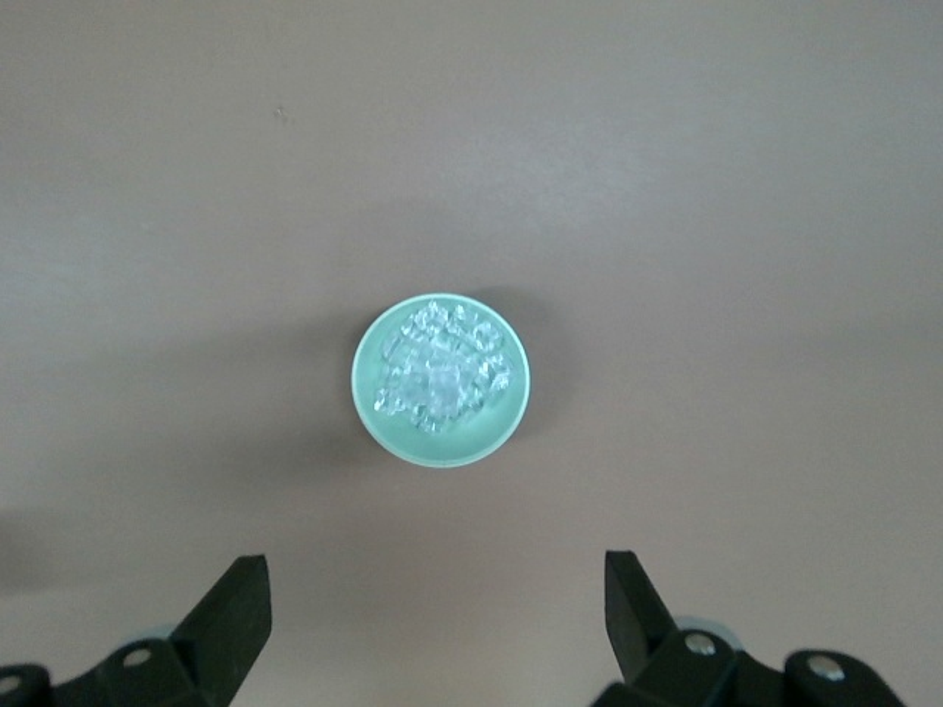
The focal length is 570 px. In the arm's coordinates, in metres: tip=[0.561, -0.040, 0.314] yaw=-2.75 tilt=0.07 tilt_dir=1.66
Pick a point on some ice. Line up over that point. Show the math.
Ice: at (439, 368)
Going straight down, the gripper lands at: (464, 364)
Gap right in the image: about -0.021 m
Gap up in the image: about -0.003 m
Image right, in the arm's axes = (cos(yaw), sin(yaw)) = (cos(-2.75), sin(-2.75)) = (-0.924, -0.382)
Image up, in the arm's axes = (-sin(yaw), cos(yaw)) = (0.382, -0.924)
Move = gap right * image right + gap up * image up = -0.021 * (-0.924, -0.382) + (-0.003) * (0.382, -0.924) = (0.018, 0.011) m
Goal = tip + move = (0.561, -0.040) + (0.018, 0.011) = (0.579, -0.029) m
Distance to move = sqrt(0.018^2 + 0.011^2) = 0.021 m
Already lined up (within 0.02 m)? 0.021 >= 0.02, so no
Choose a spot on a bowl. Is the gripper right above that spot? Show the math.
Bowl: at (509, 429)
Going straight down, the gripper lands at: (464, 364)
Gap right in the image: about 0.033 m
Gap up in the image: about -0.046 m
Image right, in the arm's axes = (cos(yaw), sin(yaw)) = (cos(-2.75), sin(-2.75)) = (-0.924, -0.382)
Image up, in the arm's axes = (-sin(yaw), cos(yaw)) = (0.382, -0.924)
Move = gap right * image right + gap up * image up = 0.033 * (-0.924, -0.382) + (-0.046) * (0.382, -0.924) = (-0.048, 0.030) m
Goal = tip + move = (0.561, -0.040) + (-0.048, 0.030) = (0.513, -0.010) m
Distance to move = sqrt((-0.048)^2 + 0.030^2) = 0.057 m
Lined up (within 0.02 m)? 0.057 >= 0.02, so no
